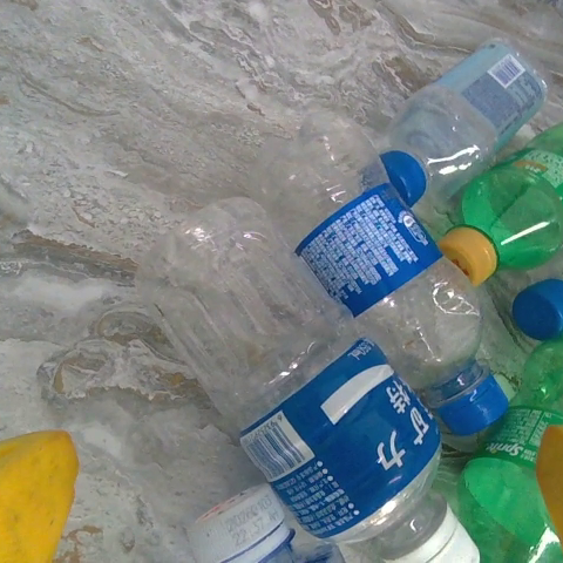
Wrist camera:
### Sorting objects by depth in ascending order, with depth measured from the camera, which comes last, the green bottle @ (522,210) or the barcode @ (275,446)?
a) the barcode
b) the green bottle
b) the green bottle

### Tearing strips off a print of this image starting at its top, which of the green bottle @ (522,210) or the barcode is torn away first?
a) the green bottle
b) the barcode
a) the green bottle

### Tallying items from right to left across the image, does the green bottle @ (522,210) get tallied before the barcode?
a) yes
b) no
a) yes

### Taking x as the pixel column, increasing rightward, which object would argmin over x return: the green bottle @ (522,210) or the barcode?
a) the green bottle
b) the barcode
b) the barcode

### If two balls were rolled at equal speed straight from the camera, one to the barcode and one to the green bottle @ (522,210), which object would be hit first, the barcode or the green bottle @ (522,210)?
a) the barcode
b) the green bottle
a) the barcode

